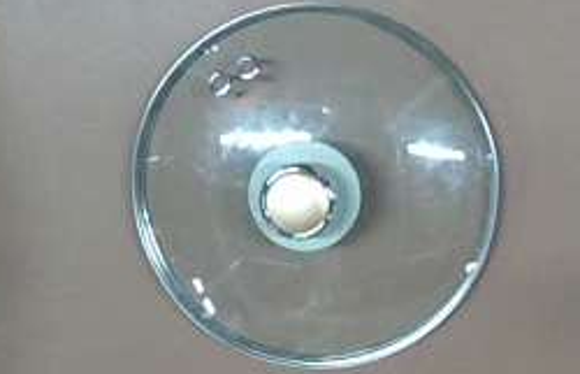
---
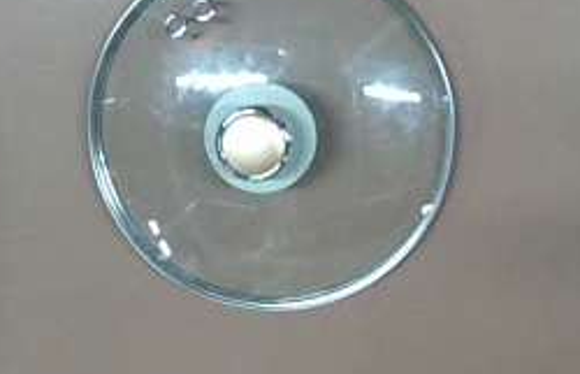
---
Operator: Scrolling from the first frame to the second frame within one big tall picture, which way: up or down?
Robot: down
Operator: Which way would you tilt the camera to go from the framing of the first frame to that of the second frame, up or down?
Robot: down
